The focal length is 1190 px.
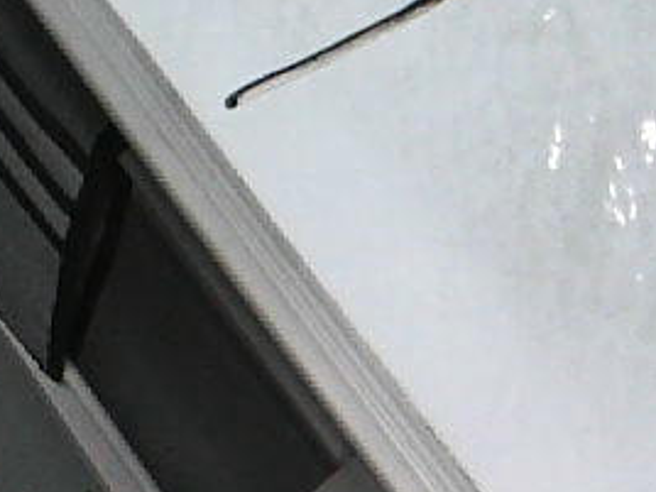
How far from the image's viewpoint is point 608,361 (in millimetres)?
296

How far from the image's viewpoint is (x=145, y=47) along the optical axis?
342 millimetres

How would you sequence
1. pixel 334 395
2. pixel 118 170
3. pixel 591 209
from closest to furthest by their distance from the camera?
pixel 591 209, pixel 334 395, pixel 118 170

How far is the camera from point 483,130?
304 mm

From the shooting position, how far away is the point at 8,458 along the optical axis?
1.106 m

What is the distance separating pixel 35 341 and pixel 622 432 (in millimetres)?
439

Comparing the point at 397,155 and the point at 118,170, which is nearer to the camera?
the point at 397,155

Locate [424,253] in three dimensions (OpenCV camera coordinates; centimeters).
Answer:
(2.5, 0.2, 31.3)

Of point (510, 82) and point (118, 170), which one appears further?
point (118, 170)

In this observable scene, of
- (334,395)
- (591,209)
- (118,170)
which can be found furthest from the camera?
(118,170)

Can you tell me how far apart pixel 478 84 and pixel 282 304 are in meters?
0.078

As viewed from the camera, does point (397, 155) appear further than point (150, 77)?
No

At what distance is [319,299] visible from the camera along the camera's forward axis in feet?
1.070

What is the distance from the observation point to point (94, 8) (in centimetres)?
34.7

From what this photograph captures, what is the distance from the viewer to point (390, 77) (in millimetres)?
313

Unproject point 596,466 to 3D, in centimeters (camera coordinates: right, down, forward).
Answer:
(6.5, 5.4, 30.0)

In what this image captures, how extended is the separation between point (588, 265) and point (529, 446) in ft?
0.157

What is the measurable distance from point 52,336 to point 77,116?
0.659ft

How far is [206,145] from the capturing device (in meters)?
0.336

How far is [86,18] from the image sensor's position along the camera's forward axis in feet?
1.141

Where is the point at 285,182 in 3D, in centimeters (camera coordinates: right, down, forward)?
(-1.2, -1.7, 32.8)

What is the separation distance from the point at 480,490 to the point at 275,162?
0.337ft

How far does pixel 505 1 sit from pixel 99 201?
25.1 centimetres
